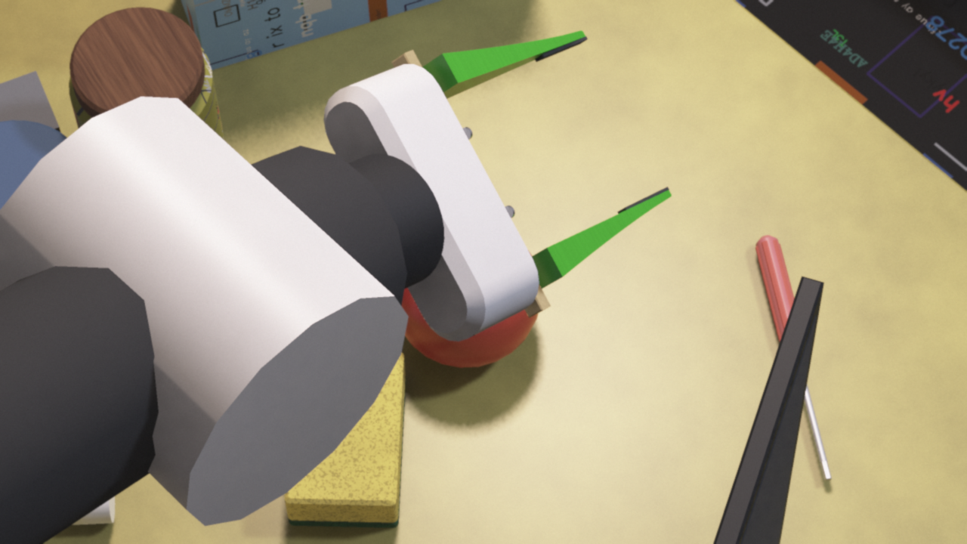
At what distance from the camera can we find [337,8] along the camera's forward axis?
1.667 m

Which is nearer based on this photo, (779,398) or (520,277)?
(779,398)

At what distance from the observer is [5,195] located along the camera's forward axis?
151.4 cm

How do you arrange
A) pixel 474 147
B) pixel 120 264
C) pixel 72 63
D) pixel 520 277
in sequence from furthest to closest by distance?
pixel 474 147 > pixel 72 63 > pixel 520 277 > pixel 120 264

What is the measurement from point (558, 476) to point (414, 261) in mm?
475

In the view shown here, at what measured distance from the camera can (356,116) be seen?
3.682ft

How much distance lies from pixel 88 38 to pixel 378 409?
0.782 feet

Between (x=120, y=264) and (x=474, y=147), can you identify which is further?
(x=474, y=147)

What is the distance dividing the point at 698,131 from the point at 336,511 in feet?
0.996

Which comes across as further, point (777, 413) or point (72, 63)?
point (72, 63)

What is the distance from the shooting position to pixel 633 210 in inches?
47.50

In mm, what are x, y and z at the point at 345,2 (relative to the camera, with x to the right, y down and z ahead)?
(-76, -149, 1665)

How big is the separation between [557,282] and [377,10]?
7.67 inches

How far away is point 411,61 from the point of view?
1.157 meters

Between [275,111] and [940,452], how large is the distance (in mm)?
410

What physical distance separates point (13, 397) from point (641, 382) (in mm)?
660

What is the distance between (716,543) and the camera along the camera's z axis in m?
0.984

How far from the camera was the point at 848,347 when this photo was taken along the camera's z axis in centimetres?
158.8

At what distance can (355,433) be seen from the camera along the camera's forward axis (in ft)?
5.039

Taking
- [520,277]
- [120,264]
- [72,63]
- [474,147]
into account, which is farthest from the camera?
[474,147]

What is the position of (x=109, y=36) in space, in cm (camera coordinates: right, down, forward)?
(-18.8, -11.8, 151.4)

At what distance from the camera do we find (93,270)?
1000 mm

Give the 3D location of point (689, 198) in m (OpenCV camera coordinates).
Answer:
(0.111, -0.040, 1.633)
